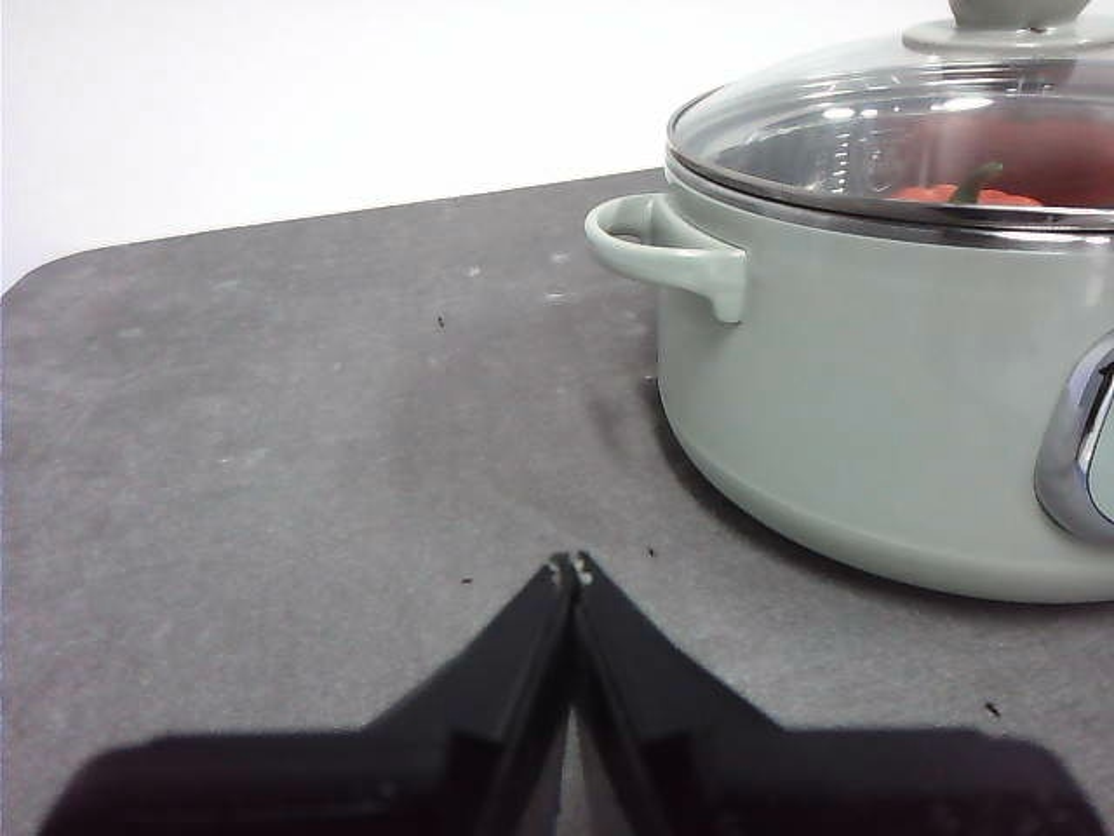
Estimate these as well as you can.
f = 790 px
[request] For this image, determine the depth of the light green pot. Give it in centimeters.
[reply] 23.1 cm
